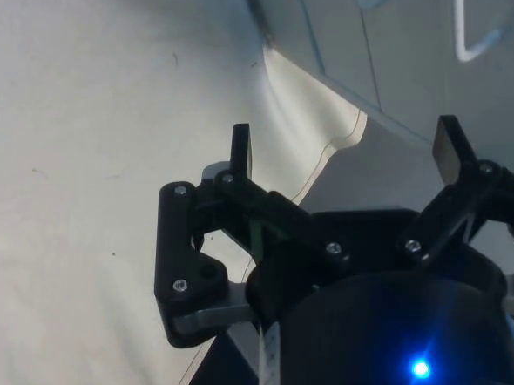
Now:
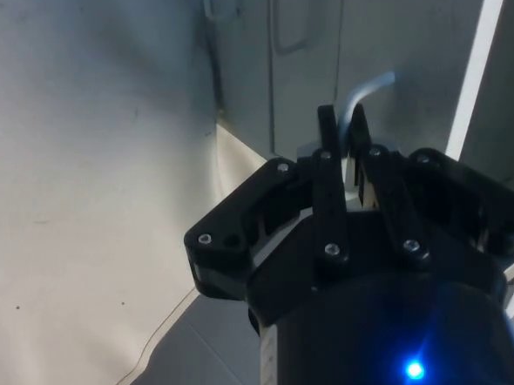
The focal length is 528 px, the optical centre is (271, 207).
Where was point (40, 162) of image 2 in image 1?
[94, 124]
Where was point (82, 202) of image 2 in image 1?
[145, 153]
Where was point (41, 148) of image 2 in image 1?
[91, 111]
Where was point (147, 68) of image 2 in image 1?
[173, 10]
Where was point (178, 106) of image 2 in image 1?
[216, 42]
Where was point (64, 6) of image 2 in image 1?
out of view
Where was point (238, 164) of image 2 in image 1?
[300, 84]
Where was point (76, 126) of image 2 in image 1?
[118, 84]
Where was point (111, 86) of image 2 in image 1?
[141, 37]
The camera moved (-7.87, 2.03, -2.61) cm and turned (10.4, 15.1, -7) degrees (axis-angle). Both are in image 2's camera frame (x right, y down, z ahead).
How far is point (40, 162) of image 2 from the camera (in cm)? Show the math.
In image 1: (94, 124)
Lens distortion: small
Without the rotation = (94, 124) rotated by (-10.4, -15.1, 7) degrees = (-68, 184)
Parallax in x = -68 - 40 = -108 px
Pixels from centre = -68 - 271 = -339 px
Depth = (focal length · move right - pixels from centre · move ahead) / parallax = (528 · (-7.87) - (-339) · (-2.61)) / (-108) = (-4155.36 - 884.79) / (-108) = -5040.15 / (-108) = 46.7 cm
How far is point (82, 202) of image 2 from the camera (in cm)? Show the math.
In image 1: (145, 153)
Lens distortion: small
Without the rotation = (145, 153) rotated by (-10.4, -15.1, 7) degrees = (-12, 223)
Parallax in x = -12 - 82 = -94 px
Pixels from centre = -12 - 271 = -283 px
Depth = (focal length · move right - pixels from centre · move ahead) / parallax = (528 · (-7.87) - (-283) · (-2.61)) / (-94) = (-4155.36 - 738.63) / (-94) = -4893.99 / (-94) = 52.1 cm
